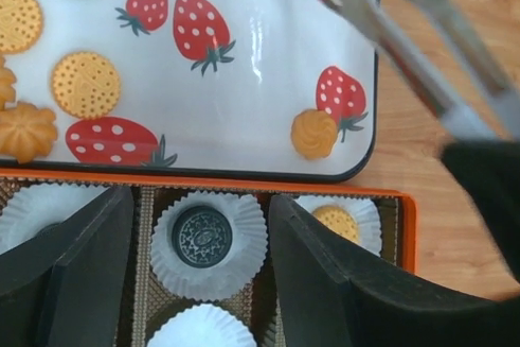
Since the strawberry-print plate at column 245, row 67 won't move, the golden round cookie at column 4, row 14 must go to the right in the image to meet it.
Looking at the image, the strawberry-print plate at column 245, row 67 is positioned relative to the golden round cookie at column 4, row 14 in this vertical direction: down.
